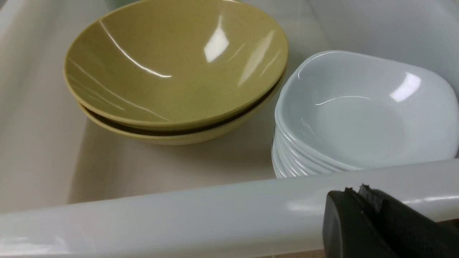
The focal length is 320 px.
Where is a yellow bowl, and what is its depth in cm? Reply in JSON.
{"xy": [176, 61], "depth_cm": 41.7}
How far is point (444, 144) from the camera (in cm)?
21.9
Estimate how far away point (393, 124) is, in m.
0.26
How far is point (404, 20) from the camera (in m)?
0.31
